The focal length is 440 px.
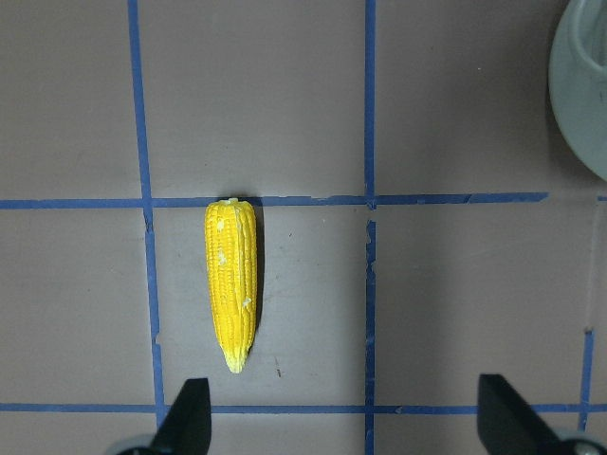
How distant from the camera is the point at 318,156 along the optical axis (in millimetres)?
459

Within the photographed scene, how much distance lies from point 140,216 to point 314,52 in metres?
0.25

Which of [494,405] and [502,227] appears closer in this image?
[494,405]

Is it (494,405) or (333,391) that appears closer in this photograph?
(494,405)

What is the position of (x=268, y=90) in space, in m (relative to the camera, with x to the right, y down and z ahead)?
(-0.040, -0.140, 0.450)

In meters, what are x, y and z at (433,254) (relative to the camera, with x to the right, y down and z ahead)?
(0.135, 0.030, 0.471)

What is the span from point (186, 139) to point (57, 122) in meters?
0.14

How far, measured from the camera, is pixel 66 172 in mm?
470

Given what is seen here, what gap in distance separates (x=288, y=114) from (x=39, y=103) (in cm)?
26.3

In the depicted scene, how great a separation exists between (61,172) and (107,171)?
5.1 centimetres

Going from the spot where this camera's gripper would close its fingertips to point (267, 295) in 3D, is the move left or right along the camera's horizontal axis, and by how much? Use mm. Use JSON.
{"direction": "left", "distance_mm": 56}

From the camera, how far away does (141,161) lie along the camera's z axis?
0.47m

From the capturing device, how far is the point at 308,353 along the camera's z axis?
492mm

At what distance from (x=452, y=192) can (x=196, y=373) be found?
1.138ft

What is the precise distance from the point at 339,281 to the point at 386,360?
0.348ft

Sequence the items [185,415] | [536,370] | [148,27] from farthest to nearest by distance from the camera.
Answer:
[536,370], [148,27], [185,415]

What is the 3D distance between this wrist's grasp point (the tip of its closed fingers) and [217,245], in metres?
0.29

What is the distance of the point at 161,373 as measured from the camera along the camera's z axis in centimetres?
50.2

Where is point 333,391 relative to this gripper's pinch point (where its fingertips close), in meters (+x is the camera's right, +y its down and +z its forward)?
(0.017, 0.128, 0.338)

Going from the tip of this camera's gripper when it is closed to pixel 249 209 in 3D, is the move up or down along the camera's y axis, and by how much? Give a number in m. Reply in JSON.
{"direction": "up", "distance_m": 0.076}

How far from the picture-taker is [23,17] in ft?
1.46

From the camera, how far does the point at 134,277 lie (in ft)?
1.59

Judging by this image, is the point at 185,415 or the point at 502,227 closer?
the point at 185,415

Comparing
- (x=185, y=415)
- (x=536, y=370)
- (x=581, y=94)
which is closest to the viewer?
(x=185, y=415)

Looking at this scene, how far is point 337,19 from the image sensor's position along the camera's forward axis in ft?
1.44

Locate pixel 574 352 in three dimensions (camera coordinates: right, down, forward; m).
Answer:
(0.294, 0.138, 0.482)

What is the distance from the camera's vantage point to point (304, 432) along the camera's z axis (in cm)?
50.7
